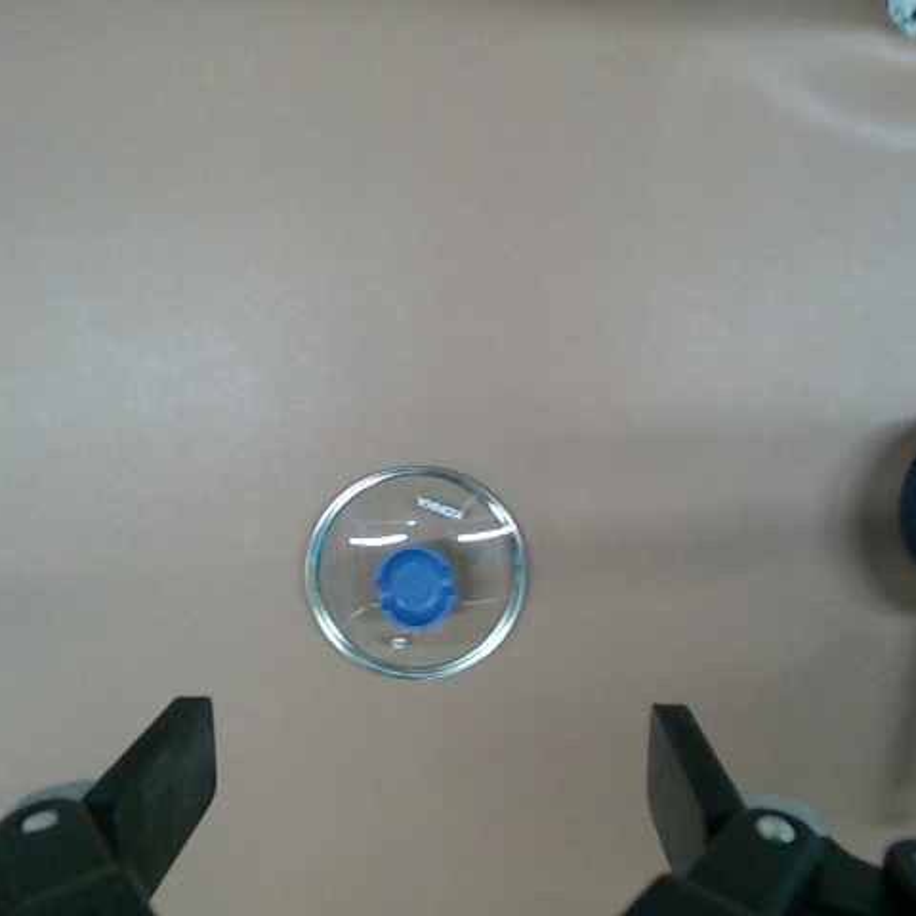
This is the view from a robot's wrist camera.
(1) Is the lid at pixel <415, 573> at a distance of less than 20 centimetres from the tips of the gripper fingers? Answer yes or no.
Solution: no
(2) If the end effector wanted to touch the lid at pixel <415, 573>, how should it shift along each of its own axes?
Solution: left 3.7 centimetres / down 4.9 centimetres / forward 37.2 centimetres
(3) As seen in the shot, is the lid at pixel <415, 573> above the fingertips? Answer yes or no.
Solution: yes
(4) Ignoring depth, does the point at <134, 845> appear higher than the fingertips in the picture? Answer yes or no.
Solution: no
